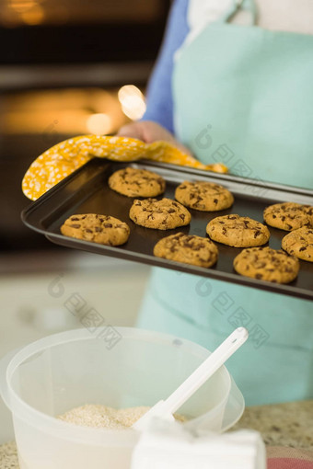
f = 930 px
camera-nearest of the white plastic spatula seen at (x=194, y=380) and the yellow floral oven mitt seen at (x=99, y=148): white plastic spatula
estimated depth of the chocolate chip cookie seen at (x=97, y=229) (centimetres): 105.5
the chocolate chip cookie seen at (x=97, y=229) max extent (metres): 0.076
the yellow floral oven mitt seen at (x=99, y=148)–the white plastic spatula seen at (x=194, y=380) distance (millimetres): 397
